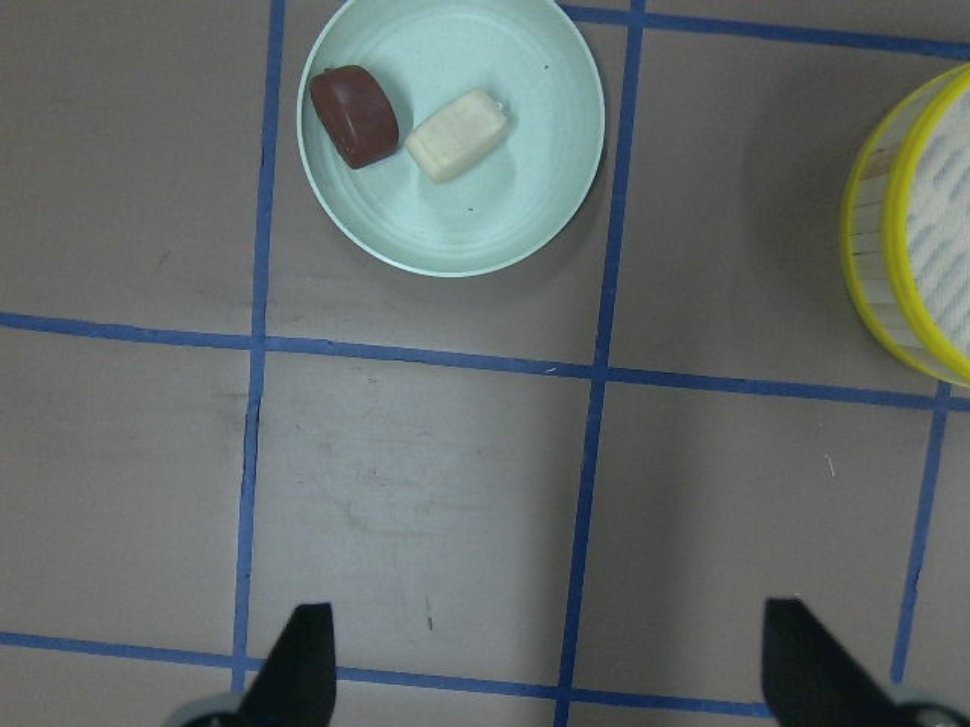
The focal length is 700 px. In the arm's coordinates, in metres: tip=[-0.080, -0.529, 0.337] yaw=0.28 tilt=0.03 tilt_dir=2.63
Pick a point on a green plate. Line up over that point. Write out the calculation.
Green plate: at (432, 52)
Spot straight below the gripper: (517, 406)
Error right in the image: about -0.054 m
Error up in the image: about 0.241 m
Image right, in the arm's axes = (cos(yaw), sin(yaw)) = (cos(0.28), sin(0.28)) = (0.961, 0.276)
Image up, in the arm's axes = (-sin(yaw), cos(yaw)) = (-0.276, 0.961)
Move = error right * image right + error up * image up = -0.054 * (0.961, 0.276) + 0.241 * (-0.276, 0.961) = (-0.118, 0.217) m
New position = tip + move = (-0.080, -0.529) + (-0.118, 0.217) = (-0.198, -0.312) m
Distance to move = sqrt((-0.118)^2 + 0.217^2) = 0.247 m
Lined up already (within 0.02 m)? 0.247 >= 0.02, so no
